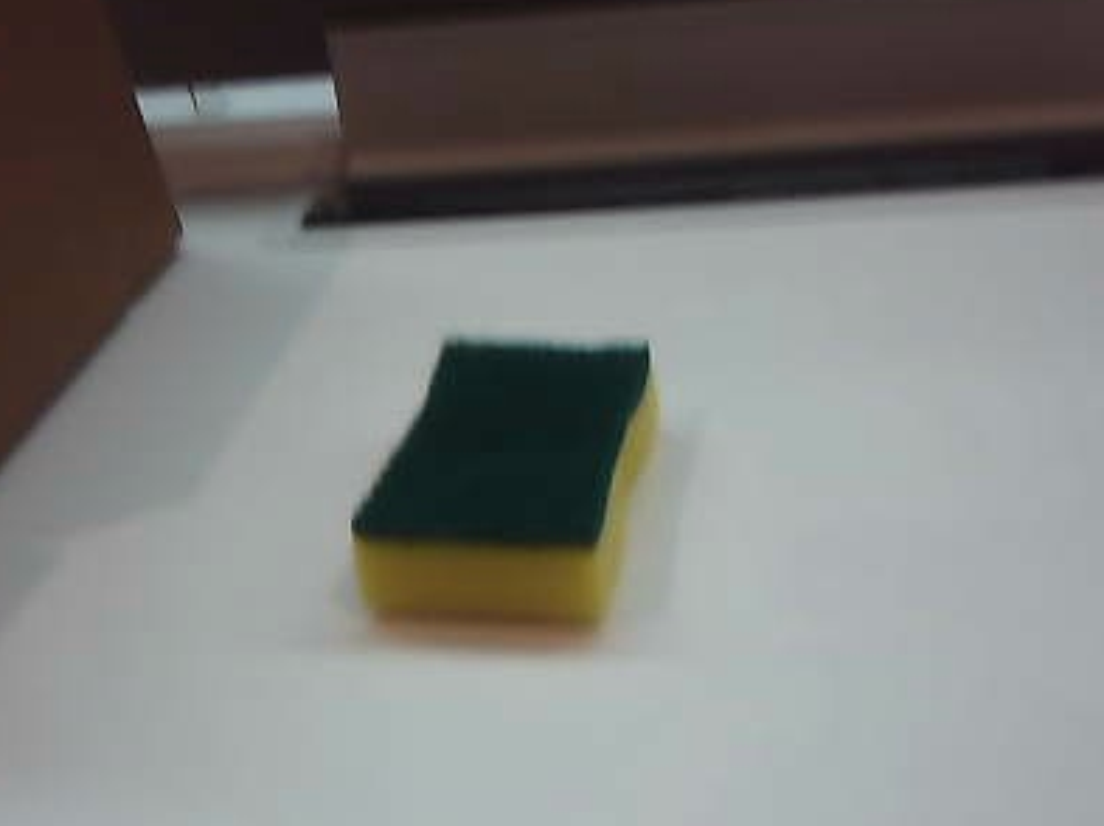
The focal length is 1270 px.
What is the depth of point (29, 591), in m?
0.390
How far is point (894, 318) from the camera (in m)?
0.462
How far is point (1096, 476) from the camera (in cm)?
37.7
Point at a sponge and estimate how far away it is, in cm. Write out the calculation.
Pixel: (495, 515)
Opposite edges: (386, 470), (633, 484)
Span in pixels = √((633 − 386)² + (484 − 470)²) = 247 px
True span ≈ 7.1 cm
Distance from the camera = focal length × true span ÷ span in pixels = 1270 × 7.1 ÷ 247 = 36.5 cm
